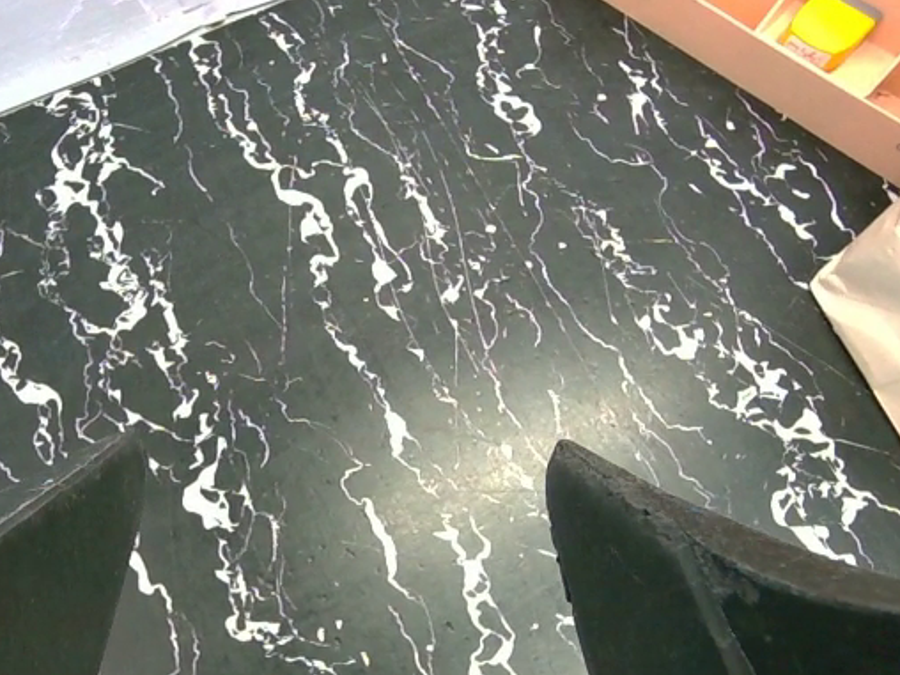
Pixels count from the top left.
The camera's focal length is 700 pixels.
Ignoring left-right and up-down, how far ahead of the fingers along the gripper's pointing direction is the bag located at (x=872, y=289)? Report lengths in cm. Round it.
It's 21 cm.

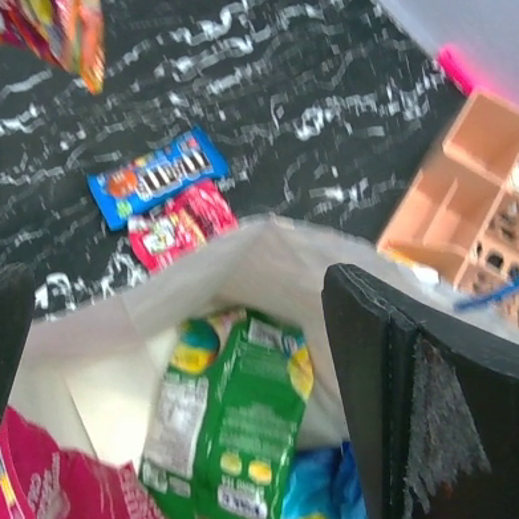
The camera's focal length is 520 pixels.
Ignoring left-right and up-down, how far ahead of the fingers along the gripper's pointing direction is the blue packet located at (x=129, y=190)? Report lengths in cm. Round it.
It's 27 cm.

